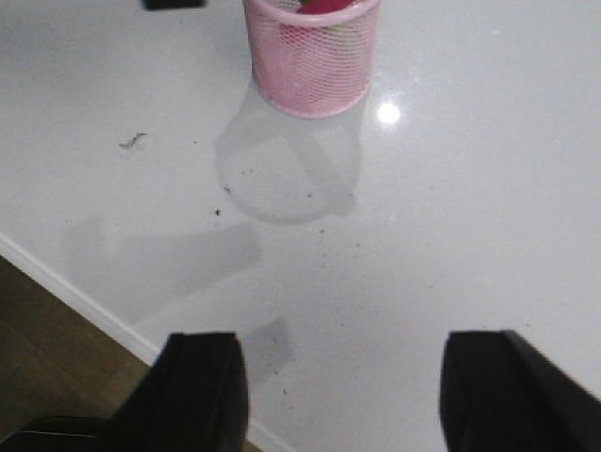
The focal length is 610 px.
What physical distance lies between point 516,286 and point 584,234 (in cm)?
5.6

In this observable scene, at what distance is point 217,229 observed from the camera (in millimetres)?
375

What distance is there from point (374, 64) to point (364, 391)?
0.22 metres

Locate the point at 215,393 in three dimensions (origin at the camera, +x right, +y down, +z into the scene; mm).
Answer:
(-13, 26, 97)

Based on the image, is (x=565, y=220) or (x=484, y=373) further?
(x=565, y=220)

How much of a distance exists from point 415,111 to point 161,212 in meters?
0.18

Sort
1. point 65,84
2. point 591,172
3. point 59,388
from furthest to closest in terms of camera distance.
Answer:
point 59,388, point 65,84, point 591,172

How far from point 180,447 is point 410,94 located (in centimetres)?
35.5

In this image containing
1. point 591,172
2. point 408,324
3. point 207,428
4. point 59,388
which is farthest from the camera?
point 59,388

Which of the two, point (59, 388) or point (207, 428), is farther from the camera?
point (59, 388)

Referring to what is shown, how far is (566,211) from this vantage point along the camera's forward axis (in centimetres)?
37.4

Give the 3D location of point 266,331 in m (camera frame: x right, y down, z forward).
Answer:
(-0.019, 0.060, 0.350)

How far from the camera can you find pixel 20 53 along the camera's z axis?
426 millimetres

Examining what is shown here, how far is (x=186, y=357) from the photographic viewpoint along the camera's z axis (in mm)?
107

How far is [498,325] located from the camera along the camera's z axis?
34.8cm

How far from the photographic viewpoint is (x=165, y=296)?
1.180ft

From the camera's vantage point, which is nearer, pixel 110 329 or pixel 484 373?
pixel 484 373

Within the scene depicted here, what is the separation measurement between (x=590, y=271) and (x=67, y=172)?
32.3 cm

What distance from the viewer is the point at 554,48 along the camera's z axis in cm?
42.0

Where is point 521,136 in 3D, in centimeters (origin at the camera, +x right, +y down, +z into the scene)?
(14.4, -5.8, 39.5)

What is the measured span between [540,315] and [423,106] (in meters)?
0.15

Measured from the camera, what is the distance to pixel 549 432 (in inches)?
3.32

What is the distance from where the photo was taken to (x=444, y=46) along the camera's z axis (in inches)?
16.64
